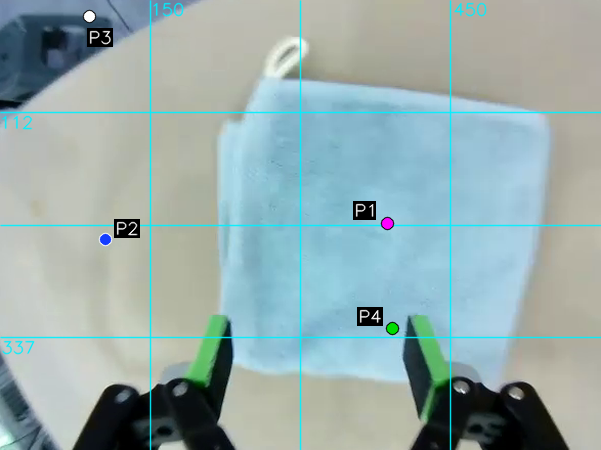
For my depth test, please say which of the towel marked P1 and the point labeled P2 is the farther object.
point labeled P2
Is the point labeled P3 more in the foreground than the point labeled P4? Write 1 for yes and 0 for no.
0
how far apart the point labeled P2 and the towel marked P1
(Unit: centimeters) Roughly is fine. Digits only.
23
